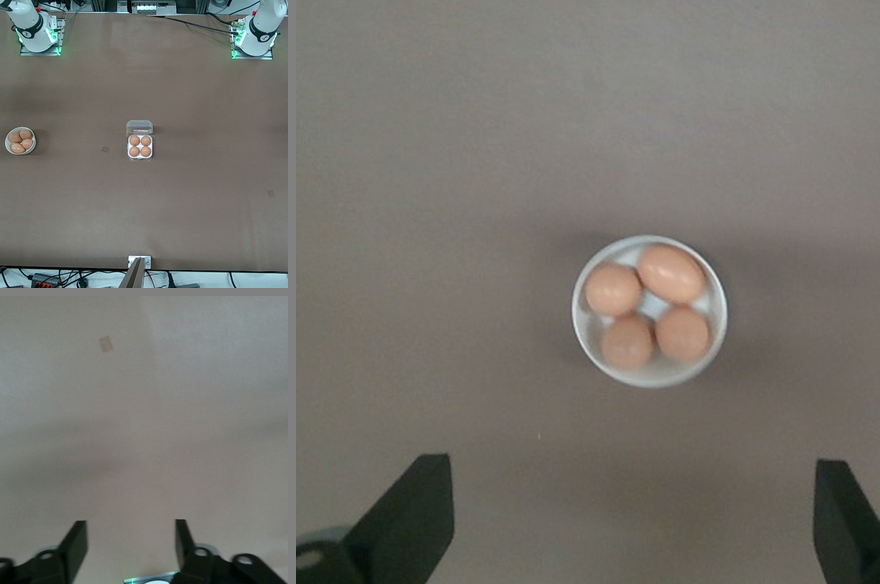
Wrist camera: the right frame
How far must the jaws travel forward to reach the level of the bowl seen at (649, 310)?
Around 34.2 centimetres
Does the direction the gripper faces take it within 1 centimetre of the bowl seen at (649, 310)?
No
